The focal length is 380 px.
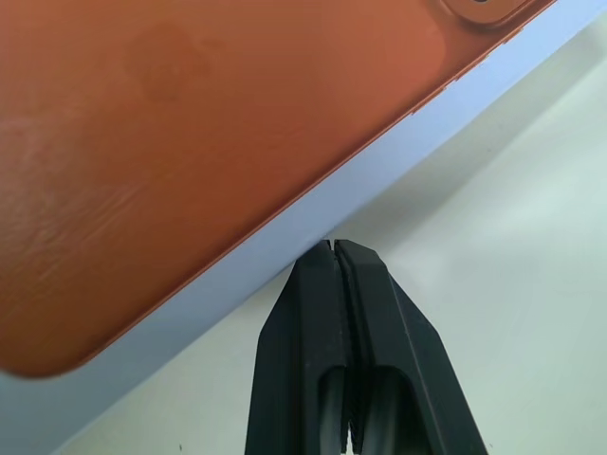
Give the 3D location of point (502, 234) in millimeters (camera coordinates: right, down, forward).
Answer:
(69, 3, 126)

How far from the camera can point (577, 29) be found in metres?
0.10

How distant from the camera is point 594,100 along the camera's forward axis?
0.13 m

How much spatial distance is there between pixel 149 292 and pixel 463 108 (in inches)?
3.40

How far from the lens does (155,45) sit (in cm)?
9.1

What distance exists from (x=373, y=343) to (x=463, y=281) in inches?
2.96

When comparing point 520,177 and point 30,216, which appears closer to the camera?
point 30,216

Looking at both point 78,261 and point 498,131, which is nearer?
point 78,261

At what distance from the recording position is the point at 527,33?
0.317 feet

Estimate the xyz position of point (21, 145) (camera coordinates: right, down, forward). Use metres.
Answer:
(-0.064, -0.019, 0.085)

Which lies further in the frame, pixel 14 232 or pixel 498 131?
pixel 498 131

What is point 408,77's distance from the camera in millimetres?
101

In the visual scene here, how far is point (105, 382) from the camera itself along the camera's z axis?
76 millimetres

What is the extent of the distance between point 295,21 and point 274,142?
3.2 centimetres

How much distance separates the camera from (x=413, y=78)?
10.1 cm

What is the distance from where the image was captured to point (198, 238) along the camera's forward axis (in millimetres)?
89

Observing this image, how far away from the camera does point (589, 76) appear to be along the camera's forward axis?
13.2 centimetres

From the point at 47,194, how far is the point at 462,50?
114 millimetres

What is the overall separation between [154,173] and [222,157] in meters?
0.02

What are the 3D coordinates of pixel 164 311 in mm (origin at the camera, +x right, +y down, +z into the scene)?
(-28, 18, 78)
